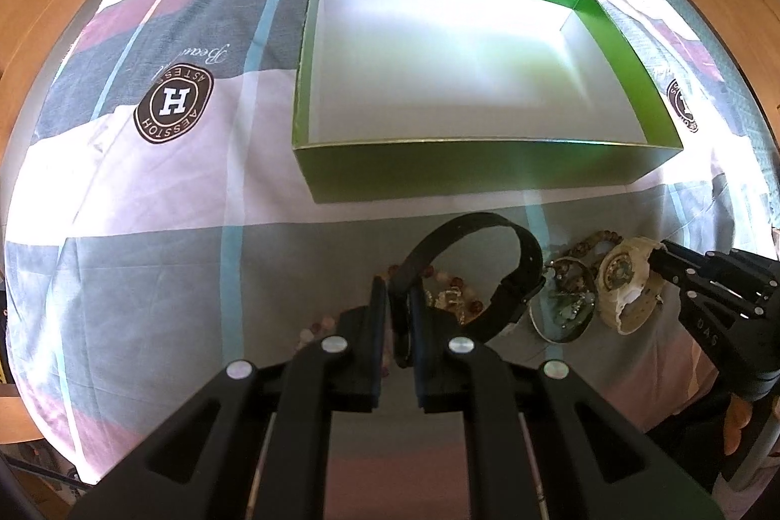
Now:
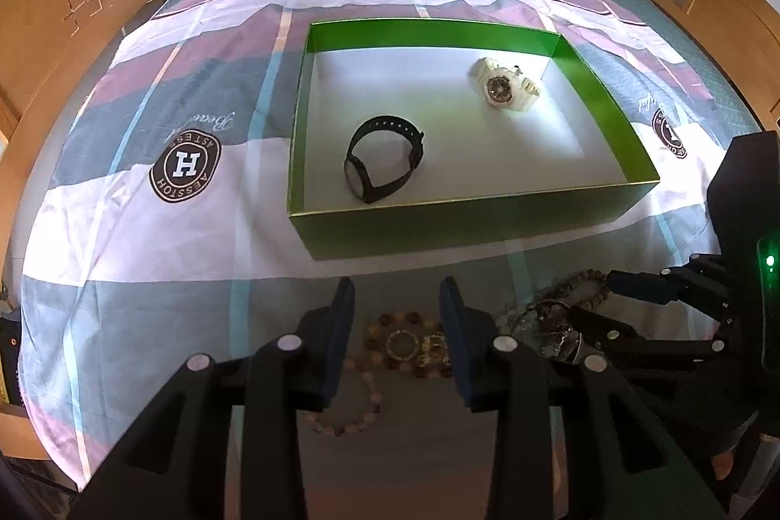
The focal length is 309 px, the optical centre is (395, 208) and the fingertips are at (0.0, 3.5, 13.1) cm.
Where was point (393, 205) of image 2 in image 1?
[407, 141]
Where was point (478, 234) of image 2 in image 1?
[499, 181]
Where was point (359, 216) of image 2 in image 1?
[369, 151]
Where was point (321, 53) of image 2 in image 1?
out of view
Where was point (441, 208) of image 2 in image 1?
[457, 148]
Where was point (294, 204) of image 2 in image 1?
[299, 135]
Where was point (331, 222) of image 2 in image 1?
[338, 158]
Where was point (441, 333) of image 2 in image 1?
[457, 288]
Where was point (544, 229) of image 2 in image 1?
[561, 183]
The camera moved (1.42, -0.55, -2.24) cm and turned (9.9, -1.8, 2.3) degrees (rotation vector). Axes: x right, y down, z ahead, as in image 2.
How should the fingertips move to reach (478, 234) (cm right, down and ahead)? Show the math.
Same point in image 1: (499, 181)
Lens distortion: small
With the camera's turn undone = (499, 181) rotated by (-9.9, 1.8, -2.3) degrees = (510, 230)
Shift in x = 510 - 478 = 32 px
Pixels from centre = 510 - 395 = 115 px
Depth = (focal length * move right - pixels from centre * move ahead) / shift = (309 * 1.42 - 115 * (-2.24)) / 32 = (438.78 - (-257.6)) / 32 = 696.38 / 32 = 21.8 cm
Right of the camera: about 6.0 cm
Down from the camera: about 1.9 cm
Offset = (right, down, depth) - fingertips = (6.0, 1.9, 21.8) - (0.0, 3.5, 13.1) = (6.0, -1.6, 8.7) cm
Between the fingers? no
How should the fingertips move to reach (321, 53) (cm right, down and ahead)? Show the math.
Same point in image 1: out of view, so can't triangulate
Depth by eye: about 27.5 cm
Right of the camera: about -7.5 cm
Down from the camera: about -15.4 cm
Offset = (right, down, depth) - fingertips = (-7.5, -15.4, 27.5) - (0.0, 3.5, 13.1) = (-7.5, -18.9, 14.4) cm
Between the fingers? no
